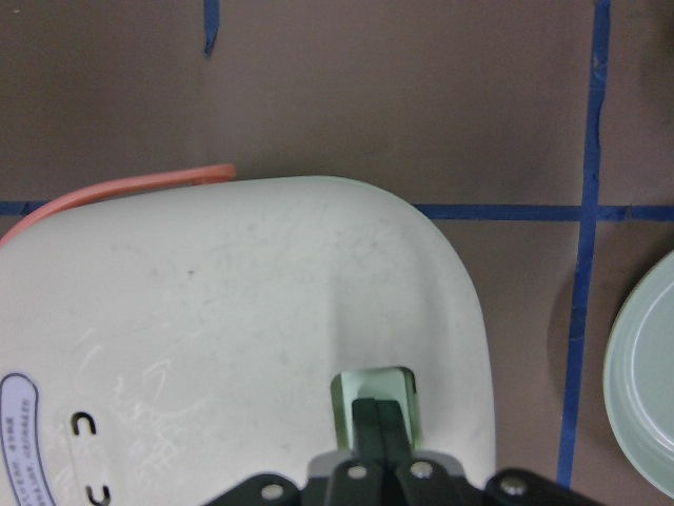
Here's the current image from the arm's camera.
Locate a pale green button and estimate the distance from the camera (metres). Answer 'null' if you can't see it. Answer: (x=375, y=383), 0.149 m
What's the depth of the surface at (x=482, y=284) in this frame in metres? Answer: 0.328 m
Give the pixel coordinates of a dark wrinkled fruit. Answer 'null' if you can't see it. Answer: null
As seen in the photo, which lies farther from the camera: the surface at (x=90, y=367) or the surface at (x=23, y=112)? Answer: the surface at (x=23, y=112)
